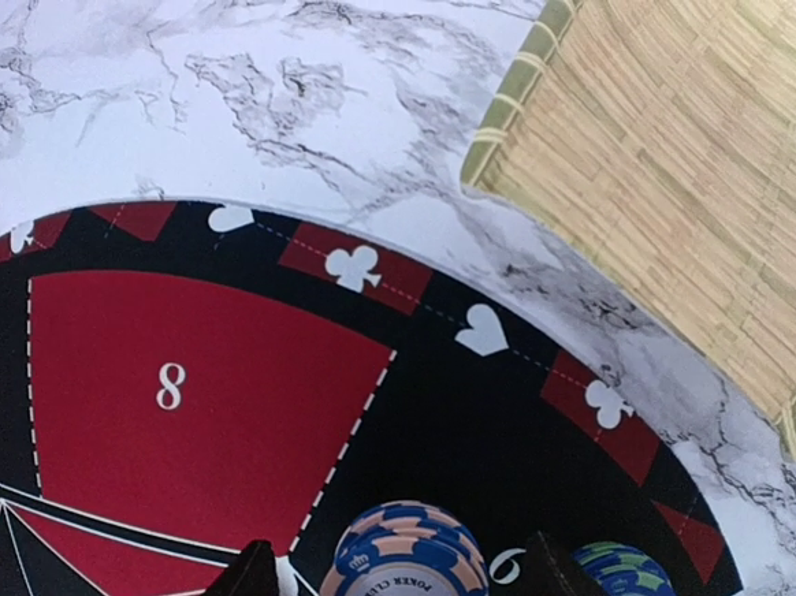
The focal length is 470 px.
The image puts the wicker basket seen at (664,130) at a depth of 5 inches.
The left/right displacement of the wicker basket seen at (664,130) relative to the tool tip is 3 inches to the right.
